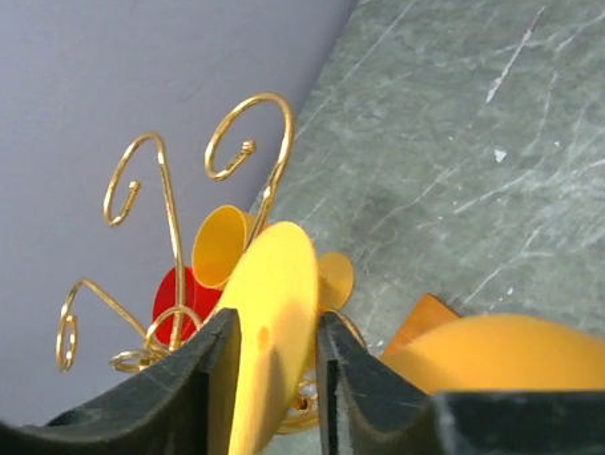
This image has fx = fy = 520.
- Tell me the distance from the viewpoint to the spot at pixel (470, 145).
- 0.538 m.
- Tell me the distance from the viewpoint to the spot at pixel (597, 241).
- 0.425 m.
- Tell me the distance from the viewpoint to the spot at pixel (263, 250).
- 0.169 m.
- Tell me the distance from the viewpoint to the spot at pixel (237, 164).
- 0.218 m.
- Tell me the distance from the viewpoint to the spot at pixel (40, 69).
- 0.572 m.
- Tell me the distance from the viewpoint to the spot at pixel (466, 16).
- 0.594 m.
